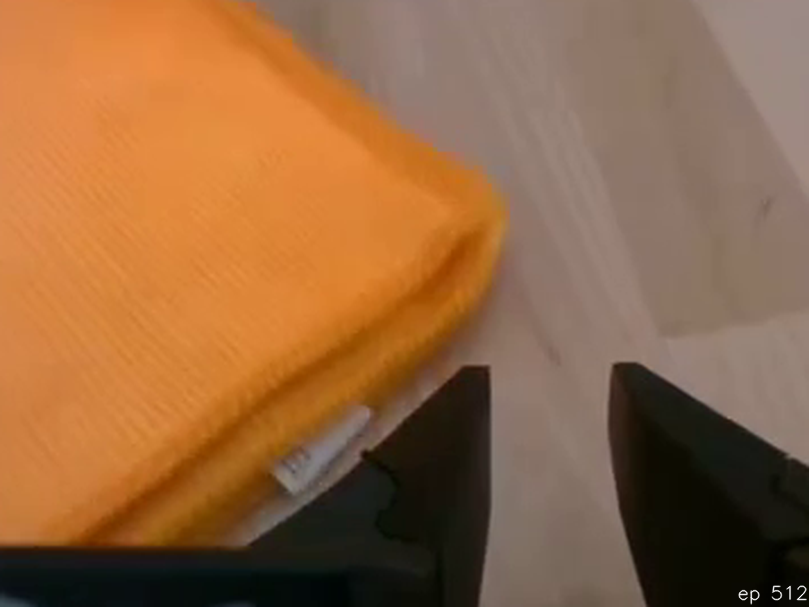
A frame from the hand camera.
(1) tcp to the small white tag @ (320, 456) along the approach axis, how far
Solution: Approx. 17 millimetres.
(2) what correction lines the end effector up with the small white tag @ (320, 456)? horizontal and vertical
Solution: 39 millimetres to the left, then 23 millimetres down.
